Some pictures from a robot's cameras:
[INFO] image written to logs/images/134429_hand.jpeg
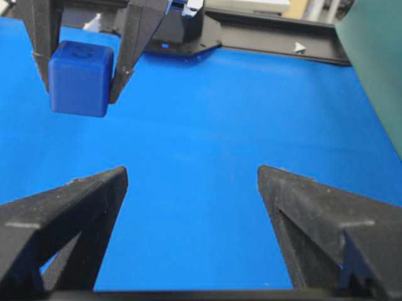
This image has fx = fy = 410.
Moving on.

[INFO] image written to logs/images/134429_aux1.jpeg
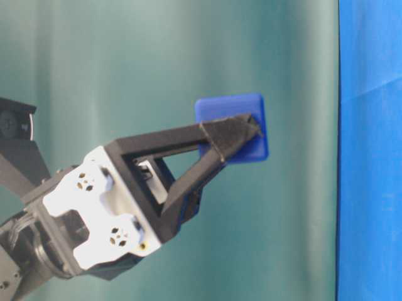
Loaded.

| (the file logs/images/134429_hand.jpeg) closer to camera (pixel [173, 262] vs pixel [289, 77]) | Pixel [173, 262] |
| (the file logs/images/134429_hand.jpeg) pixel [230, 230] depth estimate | 469 mm |
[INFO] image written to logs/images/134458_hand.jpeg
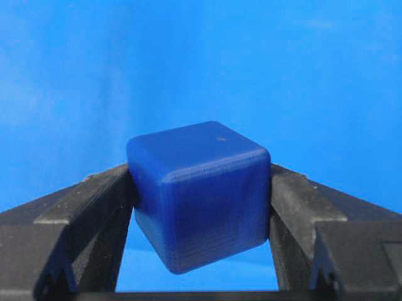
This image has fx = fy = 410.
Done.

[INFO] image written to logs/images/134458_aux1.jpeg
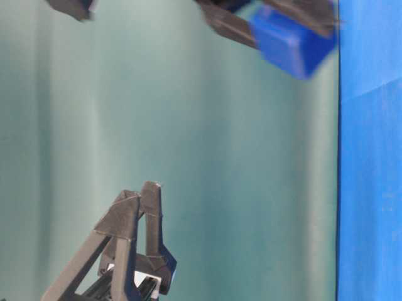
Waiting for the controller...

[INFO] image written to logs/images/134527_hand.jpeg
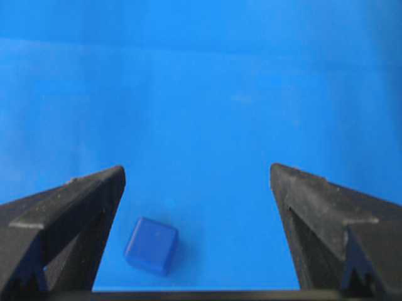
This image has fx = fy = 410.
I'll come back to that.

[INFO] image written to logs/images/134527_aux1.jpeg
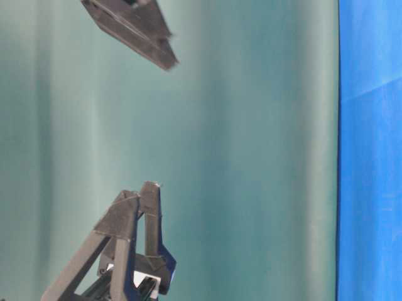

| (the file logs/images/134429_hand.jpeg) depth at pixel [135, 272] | 406 mm |
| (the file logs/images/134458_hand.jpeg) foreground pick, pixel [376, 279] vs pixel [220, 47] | Pixel [376, 279] |
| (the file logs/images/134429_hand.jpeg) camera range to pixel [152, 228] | 450 mm |
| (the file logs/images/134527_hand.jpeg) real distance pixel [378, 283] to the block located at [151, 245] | 309 mm |
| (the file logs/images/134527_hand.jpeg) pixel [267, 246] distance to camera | 414 mm |
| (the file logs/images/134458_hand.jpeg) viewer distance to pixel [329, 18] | 382 mm |
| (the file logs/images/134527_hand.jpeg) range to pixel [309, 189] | 116 mm |
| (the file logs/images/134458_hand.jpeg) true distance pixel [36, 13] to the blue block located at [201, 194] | 330 mm |
